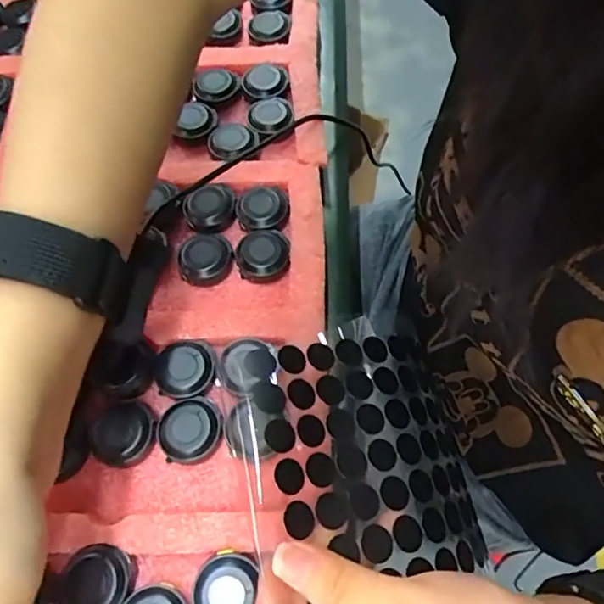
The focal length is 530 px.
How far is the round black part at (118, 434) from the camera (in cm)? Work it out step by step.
Endpoints: (88, 434), (155, 434)
Actual size ≈ 3.2 cm
Size in the image = 155 − 88 = 67 px
Distance from the camera = focal length × actual size ÷ size in the image = 530 × 3.2 ÷ 67 = 25.3 cm
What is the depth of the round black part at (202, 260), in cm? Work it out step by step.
Endpoints: (177, 258), (233, 258)
Actual size ≈ 3.1 cm
Size in the image = 233 − 177 = 56 px
Distance from the camera = focal length × actual size ÷ size in the image = 530 × 3.1 ÷ 56 = 29.3 cm
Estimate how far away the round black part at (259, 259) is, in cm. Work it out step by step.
Endpoints: (235, 256), (290, 256)
Actual size ≈ 3.0 cm
Size in the image = 290 − 235 = 55 px
Distance from the camera = focal length × actual size ÷ size in the image = 530 × 3.0 ÷ 55 = 28.9 cm
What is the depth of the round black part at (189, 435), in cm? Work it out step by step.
Endpoints: (189, 398), (189, 464)
Actual size ≈ 3.1 cm
Size in the image = 464 − 398 = 66 px
Distance from the camera = focal length × actual size ÷ size in the image = 530 × 3.1 ÷ 66 = 24.9 cm
